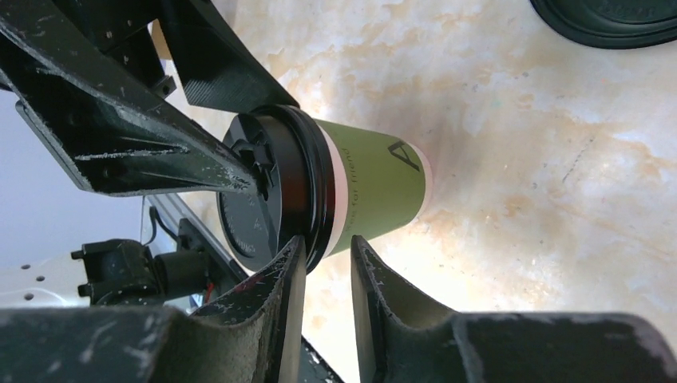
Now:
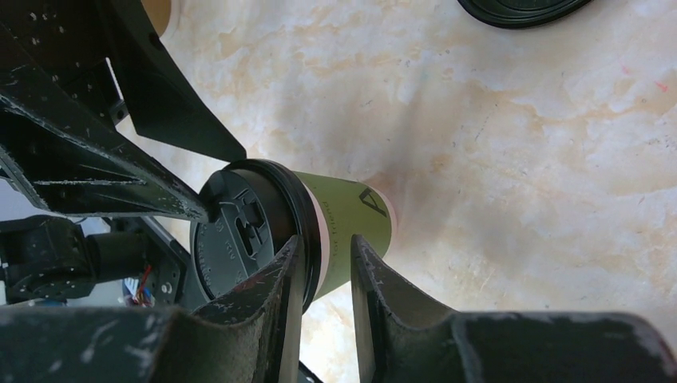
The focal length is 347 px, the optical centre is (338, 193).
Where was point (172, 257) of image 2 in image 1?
[231, 276]
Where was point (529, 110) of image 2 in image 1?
[639, 149]
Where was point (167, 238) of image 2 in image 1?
[226, 258]
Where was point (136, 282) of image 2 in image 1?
[201, 298]
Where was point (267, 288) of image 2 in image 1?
on the gripper
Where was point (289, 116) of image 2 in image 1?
hidden
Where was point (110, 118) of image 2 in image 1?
moved
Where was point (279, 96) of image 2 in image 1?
hidden
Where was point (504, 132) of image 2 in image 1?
[603, 175]
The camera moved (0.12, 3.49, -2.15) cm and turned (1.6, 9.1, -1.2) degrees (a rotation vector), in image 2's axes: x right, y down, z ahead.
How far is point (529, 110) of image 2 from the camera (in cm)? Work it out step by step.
In image 1: (639, 149)
Lens distortion: small
Corrected for the turn = (639, 149) rotated by (-1.6, -9.1, 1.2) degrees = (553, 168)
Shift in y = 168 - 110 = 58 px
Pixels from centre = 168 - 193 = -25 px
Depth = (focal length * move down - pixels from centre * move ahead) / shift = (347 * 3.49 - (-25) * (-2.15)) / 58 = (1211.03 - 53.75) / 58 = 1157.28 / 58 = 20.0 cm
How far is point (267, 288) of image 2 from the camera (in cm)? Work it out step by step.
In image 1: it moves with the camera, so can't triangulate
Depth by eye ~ 8.8 cm
